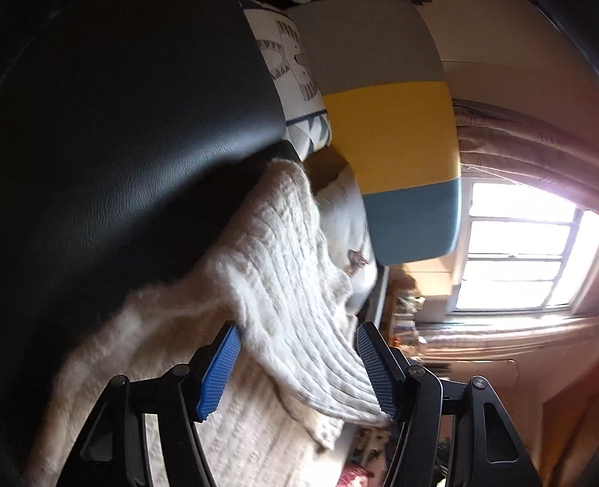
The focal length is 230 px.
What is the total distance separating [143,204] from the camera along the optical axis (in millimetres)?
111

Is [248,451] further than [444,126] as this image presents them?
No

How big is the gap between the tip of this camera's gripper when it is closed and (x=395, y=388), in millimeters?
71

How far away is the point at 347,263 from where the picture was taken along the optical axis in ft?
2.388

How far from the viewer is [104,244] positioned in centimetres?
9.0

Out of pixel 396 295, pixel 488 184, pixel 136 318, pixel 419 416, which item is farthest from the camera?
pixel 396 295

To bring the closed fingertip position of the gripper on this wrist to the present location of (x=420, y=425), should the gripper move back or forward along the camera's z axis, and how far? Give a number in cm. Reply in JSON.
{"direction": "back", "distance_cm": 8.4}

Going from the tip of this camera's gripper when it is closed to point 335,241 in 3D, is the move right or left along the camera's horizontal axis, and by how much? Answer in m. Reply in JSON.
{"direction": "right", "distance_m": 0.105}

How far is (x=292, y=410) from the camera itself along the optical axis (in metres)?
0.246

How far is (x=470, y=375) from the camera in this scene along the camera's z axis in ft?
6.033

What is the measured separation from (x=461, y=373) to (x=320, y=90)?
110.34 inches

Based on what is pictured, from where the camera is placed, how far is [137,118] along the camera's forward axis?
9.5 cm

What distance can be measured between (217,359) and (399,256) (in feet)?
3.227

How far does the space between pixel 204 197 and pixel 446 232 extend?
0.968 meters

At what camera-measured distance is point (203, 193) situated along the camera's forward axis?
0.153 meters

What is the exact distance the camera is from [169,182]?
12.5cm

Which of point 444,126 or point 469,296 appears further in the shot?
point 469,296

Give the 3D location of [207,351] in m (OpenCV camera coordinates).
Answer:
(-0.039, 0.038, 0.088)

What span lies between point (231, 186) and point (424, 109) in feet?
2.419

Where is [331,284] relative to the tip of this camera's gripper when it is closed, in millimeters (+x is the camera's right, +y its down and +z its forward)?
(43, -4, 182)

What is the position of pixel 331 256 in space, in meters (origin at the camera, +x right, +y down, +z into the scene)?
(0.094, -0.016, 0.682)

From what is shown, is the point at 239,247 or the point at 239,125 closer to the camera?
the point at 239,247

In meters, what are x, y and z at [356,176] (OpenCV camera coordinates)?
(0.202, -0.302, 0.755)

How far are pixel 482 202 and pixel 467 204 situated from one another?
0.347 ft

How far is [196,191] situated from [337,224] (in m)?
0.544

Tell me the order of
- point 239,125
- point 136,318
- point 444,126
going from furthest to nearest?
point 444,126 > point 239,125 > point 136,318

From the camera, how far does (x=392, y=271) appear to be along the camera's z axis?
1.363 metres
